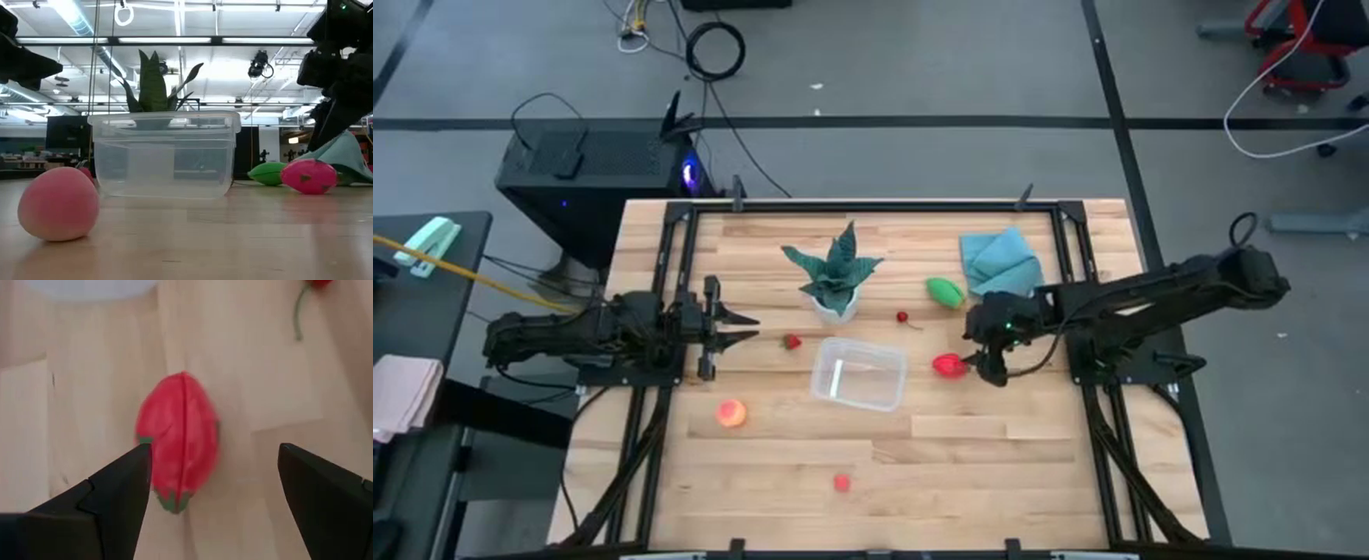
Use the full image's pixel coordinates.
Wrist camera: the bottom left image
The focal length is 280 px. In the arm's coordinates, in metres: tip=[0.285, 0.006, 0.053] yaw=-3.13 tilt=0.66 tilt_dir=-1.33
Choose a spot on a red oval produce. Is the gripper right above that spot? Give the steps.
Red oval produce: at (179, 441)
Going straight down, the gripper lands at: (230, 467)
Error right in the image ≈ -0.023 m
Error up in the image ≈ 0.009 m
Image right, in the arm's axes = (cos(yaw), sin(yaw)) = (cos(-3.13), sin(-3.13)) = (-1.000, -0.012)
Image up, in the arm's axes = (-sin(yaw), cos(yaw)) = (0.012, -1.000)
Move = error right × image right + error up × image up = -0.023 × (-1.000, -0.012) + 0.009 × (0.012, -1.000) = (0.023, -0.009) m
New position = tip + move = (0.285, 0.006) + (0.023, -0.009) = (0.308, -0.003) m
Length of the move = √(0.023² + (-0.009)²) = 0.025 m
Lined up (within 0.02 m)? 0.025 ≥ 0.02, so no
